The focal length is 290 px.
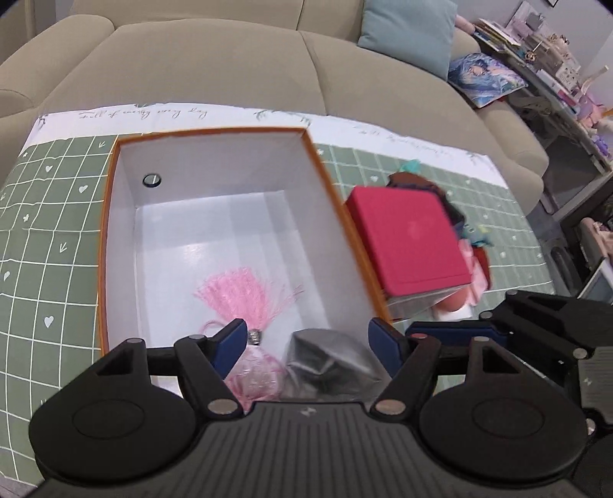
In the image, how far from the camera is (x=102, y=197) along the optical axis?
1.026 ft

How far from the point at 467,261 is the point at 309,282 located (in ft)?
0.858

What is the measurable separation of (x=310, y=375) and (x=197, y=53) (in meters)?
0.762

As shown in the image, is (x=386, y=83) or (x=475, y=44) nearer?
(x=386, y=83)

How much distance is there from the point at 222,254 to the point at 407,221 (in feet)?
0.689

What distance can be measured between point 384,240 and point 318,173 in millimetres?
101

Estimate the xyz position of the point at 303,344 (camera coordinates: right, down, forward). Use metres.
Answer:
(-0.004, 0.087, 0.274)

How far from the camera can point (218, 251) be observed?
32.8 centimetres

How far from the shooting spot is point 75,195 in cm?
30.0

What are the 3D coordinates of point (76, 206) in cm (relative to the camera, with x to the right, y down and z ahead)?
(-31.8, -6.8, 29.4)

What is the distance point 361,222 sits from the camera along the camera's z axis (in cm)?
26.1

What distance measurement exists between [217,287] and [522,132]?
1.259 metres

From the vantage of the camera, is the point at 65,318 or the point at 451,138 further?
the point at 451,138

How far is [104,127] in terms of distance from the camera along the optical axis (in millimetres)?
371

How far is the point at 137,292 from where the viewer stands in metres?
0.275

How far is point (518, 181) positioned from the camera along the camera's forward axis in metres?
0.836

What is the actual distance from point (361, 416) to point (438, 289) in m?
0.221

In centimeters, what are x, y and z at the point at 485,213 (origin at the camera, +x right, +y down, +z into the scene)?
(39.8, -9.5, 54.5)

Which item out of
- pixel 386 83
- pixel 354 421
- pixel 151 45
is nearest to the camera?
pixel 354 421

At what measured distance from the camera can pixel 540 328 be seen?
9.9cm

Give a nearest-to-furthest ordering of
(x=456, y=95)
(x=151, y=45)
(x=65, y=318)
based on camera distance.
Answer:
(x=65, y=318)
(x=151, y=45)
(x=456, y=95)

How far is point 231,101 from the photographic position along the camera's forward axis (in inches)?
19.49

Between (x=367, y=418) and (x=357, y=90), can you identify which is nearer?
(x=367, y=418)
